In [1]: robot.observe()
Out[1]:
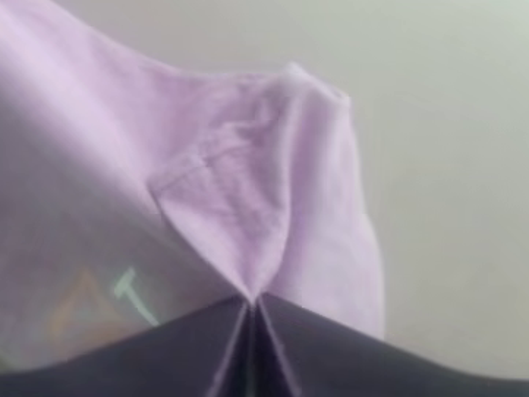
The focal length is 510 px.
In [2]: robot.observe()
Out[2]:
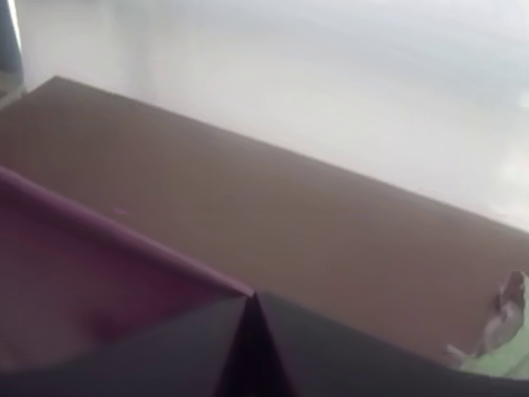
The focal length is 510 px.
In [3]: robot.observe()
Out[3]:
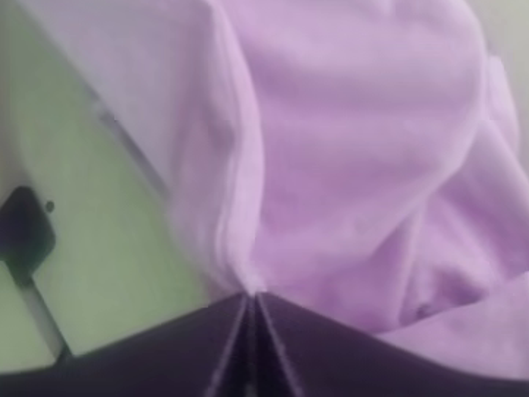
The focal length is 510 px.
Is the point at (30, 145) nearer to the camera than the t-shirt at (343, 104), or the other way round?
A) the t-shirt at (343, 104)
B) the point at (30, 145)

A

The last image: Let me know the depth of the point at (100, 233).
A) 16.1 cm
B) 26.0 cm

B

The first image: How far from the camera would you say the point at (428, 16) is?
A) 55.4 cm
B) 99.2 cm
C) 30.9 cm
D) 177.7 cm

C

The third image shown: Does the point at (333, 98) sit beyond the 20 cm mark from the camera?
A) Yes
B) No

B

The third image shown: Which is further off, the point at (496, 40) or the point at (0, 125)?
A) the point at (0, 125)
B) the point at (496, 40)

A

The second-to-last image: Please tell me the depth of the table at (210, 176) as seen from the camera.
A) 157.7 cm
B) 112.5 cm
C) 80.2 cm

C

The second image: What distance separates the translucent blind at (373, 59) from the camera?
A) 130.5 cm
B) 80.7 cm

B

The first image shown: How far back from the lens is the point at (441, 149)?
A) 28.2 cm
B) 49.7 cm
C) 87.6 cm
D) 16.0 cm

A

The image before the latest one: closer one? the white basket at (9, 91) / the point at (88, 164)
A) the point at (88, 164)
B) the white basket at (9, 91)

A

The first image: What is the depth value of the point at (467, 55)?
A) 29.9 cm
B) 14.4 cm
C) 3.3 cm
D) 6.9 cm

A

